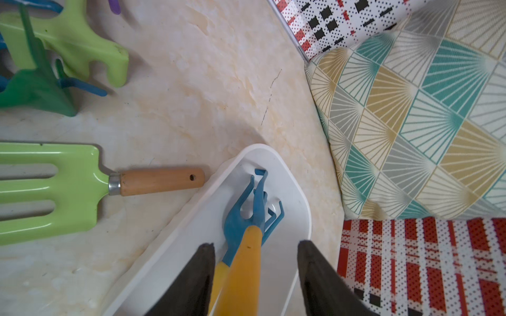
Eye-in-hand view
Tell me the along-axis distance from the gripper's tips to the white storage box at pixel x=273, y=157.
149 millimeters in the pointing direction.
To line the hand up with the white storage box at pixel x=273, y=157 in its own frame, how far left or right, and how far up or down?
You'd move 24 millimeters right and 20 millimeters down.
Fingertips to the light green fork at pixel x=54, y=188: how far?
roughly 175 millimeters
